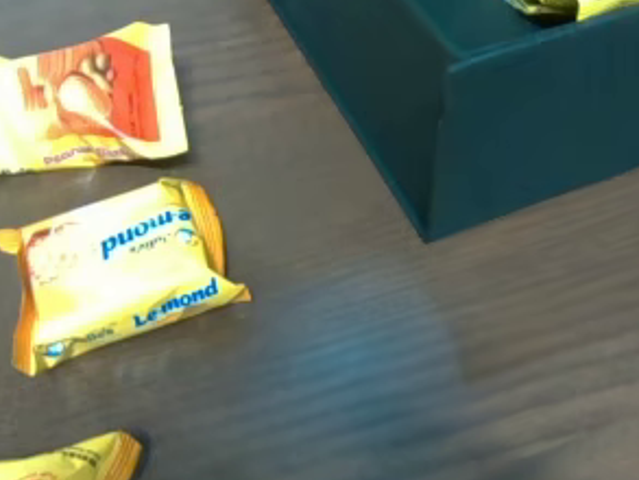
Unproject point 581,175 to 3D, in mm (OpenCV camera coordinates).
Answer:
(98, -24, 271)

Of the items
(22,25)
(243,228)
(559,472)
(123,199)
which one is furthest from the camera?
(22,25)

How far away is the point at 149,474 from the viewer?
211 millimetres

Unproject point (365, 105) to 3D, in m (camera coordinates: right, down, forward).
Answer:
(0.017, -0.051, 0.279)

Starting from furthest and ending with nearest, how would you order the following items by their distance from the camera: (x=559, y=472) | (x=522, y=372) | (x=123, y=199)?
(x=123, y=199)
(x=522, y=372)
(x=559, y=472)

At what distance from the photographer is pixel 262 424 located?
0.220 metres

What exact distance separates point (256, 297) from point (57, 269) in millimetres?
68

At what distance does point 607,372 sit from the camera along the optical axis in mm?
225

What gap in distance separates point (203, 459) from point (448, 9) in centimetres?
24.6

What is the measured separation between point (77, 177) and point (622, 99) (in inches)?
8.29

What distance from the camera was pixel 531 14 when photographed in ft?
1.120

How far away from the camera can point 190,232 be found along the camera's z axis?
0.243 metres

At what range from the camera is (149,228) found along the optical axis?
24.3 cm

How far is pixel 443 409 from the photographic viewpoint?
0.722 feet

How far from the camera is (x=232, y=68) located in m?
0.339

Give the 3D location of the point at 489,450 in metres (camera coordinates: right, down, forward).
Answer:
(0.051, 0.064, 0.210)

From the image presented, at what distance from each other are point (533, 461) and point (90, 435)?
0.450ft

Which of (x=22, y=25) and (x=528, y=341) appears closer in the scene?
(x=528, y=341)

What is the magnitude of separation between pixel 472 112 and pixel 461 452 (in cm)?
10.3

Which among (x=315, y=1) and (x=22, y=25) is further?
(x=22, y=25)

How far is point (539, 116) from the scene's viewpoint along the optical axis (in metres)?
0.234

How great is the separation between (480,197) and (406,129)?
0.119 ft

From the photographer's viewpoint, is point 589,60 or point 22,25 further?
point 22,25
